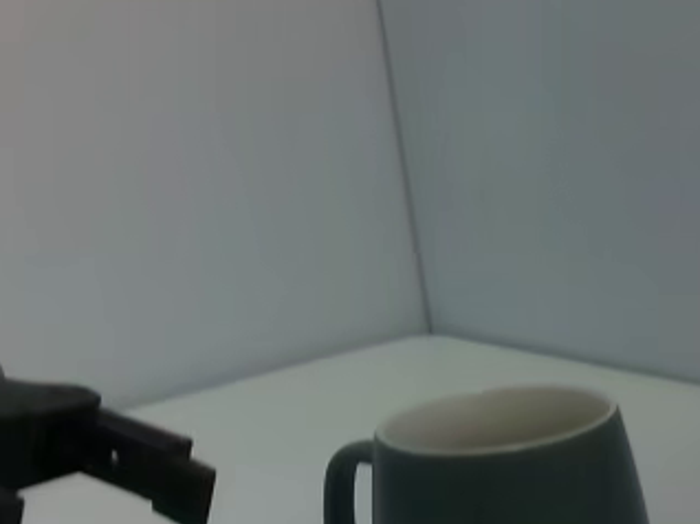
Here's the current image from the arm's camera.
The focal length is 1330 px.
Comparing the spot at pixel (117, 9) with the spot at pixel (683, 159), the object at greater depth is the spot at pixel (117, 9).
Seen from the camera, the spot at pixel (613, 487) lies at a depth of 43.2 centimeters.
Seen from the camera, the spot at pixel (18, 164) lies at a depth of 87.2 centimeters.
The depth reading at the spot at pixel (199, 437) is 81.3 centimeters.
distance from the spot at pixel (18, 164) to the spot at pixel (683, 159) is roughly 41.9 centimeters
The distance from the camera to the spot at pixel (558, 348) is 86.4 centimeters.
